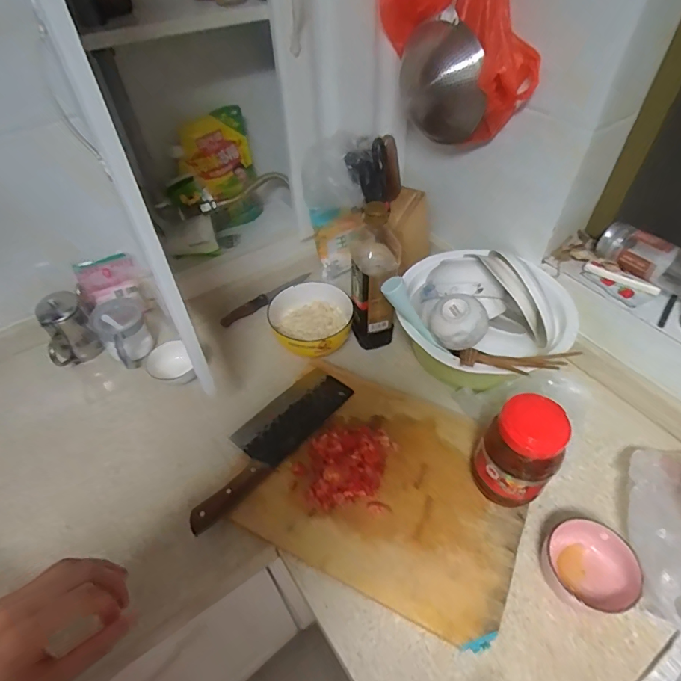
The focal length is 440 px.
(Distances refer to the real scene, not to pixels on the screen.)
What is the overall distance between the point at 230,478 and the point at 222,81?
633 mm

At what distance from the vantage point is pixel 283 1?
24.05 inches

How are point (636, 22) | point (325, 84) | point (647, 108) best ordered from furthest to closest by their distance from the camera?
point (325, 84) → point (647, 108) → point (636, 22)

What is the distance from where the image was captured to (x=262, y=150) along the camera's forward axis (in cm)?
81.6

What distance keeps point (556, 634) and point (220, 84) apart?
3.017ft

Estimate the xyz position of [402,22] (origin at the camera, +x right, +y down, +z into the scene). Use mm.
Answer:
(99, -505, 708)

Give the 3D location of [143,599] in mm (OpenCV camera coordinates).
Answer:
(-240, 316, 537)

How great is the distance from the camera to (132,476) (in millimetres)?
654

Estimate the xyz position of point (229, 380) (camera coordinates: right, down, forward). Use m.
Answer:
(-0.191, 0.068, 0.758)

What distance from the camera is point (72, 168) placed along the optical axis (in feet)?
2.57

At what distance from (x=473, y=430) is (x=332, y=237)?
0.44 metres

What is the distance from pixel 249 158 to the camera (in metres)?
0.82

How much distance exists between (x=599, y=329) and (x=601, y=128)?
1.028ft

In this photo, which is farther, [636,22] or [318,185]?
[318,185]

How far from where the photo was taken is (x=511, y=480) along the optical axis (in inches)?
21.26

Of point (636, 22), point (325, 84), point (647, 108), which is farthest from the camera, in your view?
point (325, 84)

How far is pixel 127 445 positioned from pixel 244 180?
0.51 meters

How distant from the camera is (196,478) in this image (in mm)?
645

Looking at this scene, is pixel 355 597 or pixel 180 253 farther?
pixel 180 253

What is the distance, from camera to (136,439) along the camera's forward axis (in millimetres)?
693

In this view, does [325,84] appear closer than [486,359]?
No

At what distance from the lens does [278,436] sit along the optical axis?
2.209 ft

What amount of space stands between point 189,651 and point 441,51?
100.1 centimetres
